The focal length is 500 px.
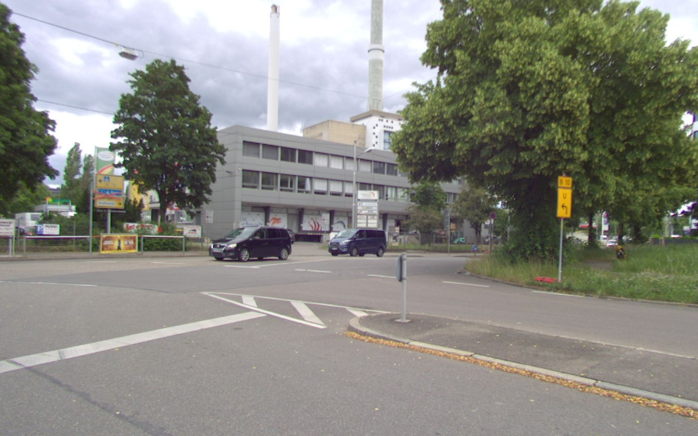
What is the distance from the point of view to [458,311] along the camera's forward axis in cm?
977

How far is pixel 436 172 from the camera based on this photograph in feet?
73.7

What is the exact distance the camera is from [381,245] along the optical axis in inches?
1437

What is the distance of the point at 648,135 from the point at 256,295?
44.9 feet

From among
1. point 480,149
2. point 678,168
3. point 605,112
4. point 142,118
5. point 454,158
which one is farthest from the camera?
point 142,118

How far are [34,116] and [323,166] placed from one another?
3885 centimetres

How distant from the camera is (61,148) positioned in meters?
25.7

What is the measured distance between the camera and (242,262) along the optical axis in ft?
73.0

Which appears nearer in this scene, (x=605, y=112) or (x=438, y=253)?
(x=605, y=112)

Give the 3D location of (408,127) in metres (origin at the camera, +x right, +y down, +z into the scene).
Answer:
(2.37, -3.49, 19.85)

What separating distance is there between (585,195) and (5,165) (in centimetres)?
3038

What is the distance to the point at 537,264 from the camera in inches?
715

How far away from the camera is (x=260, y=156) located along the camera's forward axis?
5711cm

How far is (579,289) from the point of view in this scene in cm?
1441

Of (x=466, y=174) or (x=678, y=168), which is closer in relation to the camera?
(x=678, y=168)

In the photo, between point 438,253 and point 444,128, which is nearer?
point 444,128

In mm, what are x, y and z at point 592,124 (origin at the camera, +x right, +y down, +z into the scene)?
(8503, -3149, 17301)

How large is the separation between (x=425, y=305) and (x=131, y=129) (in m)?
24.3

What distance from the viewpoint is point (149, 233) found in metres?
29.3

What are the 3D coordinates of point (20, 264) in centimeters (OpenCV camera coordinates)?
(-1270, 176, 1945)

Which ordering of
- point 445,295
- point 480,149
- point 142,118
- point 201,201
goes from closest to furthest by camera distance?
point 445,295
point 480,149
point 142,118
point 201,201

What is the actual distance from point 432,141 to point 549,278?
6.61 m

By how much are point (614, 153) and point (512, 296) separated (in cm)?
846
